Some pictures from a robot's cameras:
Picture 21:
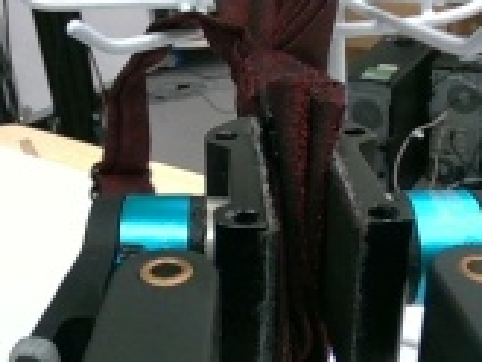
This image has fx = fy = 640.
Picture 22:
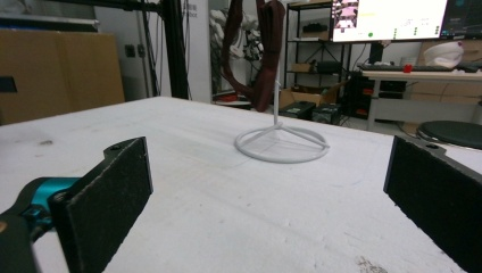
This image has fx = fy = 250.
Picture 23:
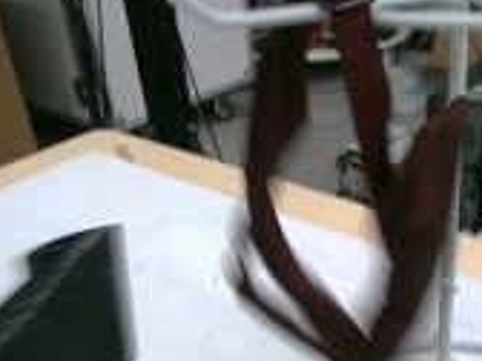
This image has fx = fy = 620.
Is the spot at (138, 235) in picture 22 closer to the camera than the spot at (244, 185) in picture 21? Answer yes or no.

no

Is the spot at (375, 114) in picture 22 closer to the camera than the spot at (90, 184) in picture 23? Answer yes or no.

no

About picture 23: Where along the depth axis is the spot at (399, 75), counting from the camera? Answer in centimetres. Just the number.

298.1

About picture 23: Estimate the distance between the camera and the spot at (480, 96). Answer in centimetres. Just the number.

150.3

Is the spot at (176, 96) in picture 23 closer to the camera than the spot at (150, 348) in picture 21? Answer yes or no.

no

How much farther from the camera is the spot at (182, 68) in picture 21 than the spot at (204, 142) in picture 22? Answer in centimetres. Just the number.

284.5

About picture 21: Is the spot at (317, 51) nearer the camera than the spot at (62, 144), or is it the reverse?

spot at (317, 51)

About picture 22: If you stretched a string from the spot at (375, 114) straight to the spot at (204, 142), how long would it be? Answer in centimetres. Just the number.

165.2

